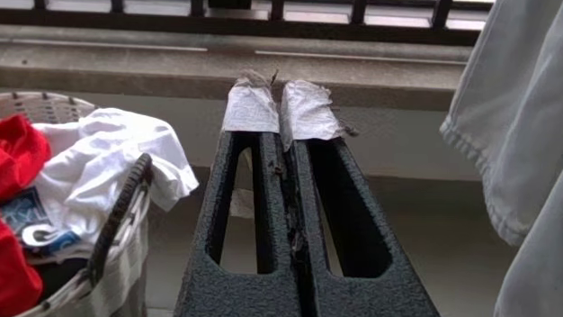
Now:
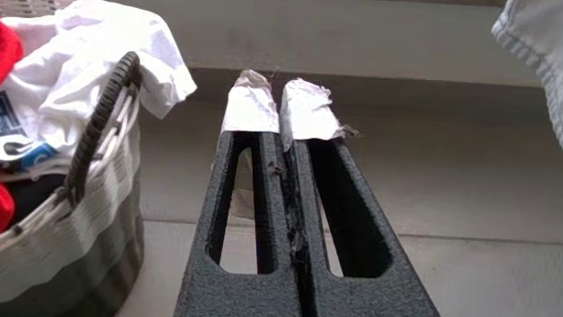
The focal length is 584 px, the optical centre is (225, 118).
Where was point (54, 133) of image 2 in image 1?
[77, 223]
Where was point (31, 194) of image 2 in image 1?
[56, 276]
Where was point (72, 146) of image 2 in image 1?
[93, 233]
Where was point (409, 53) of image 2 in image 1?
[389, 152]
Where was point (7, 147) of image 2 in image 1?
[36, 234]
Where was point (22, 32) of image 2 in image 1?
[50, 136]
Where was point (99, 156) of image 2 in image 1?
[116, 242]
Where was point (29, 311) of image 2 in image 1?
out of view
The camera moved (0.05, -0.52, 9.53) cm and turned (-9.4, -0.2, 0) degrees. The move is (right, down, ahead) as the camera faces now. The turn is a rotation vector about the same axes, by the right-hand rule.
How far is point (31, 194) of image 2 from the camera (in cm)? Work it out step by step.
Match in image 1: (56, 276)
Lens distortion: small
Corrected for the turn = (56, 276) rotated by (9.4, 0.2, 0) degrees = (63, 177)
Shift in x = 63 - 31 = 32 px
Pixels from centre = 63 - 225 = -162 px
Depth = (focal length * move right - pixels from centre * move ahead) / shift = (584 * 0.05 - (-162) * 9.53) / 32 = (29.2 - (-1543.86)) / 32 = 1573.06 / 32 = 49.2 cm
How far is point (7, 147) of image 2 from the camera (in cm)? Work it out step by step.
Match in image 1: (36, 234)
Lens distortion: small
Corrected for the turn = (36, 234) rotated by (9.4, 0.2, 0) degrees = (42, 137)
Shift in x = 42 - 7 = 35 px
Pixels from centre = 42 - 225 = -183 px
Depth = (focal length * move right - pixels from centre * move ahead) / shift = (584 * 0.05 - (-183) * 9.53) / 35 = (29.2 - (-1743.99)) / 35 = 1773.19 / 35 = 50.7 cm
